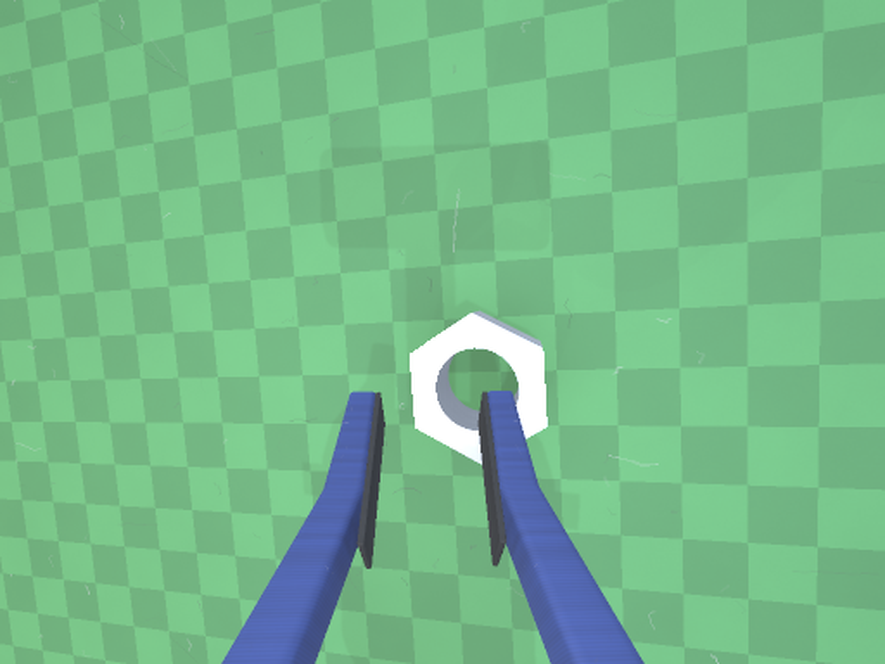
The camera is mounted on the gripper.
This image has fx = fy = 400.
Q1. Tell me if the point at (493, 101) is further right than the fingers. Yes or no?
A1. Yes

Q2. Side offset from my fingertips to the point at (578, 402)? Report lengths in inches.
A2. Roughly 1.9 in to the right.

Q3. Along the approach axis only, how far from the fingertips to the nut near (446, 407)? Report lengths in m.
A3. Around 0.011 m forward.

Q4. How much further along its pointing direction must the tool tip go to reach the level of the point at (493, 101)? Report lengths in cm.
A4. Estimated 8.1 cm.

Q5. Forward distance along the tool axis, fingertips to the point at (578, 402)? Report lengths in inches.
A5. 0.6 in ahead.

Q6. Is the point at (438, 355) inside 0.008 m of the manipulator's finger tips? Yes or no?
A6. No

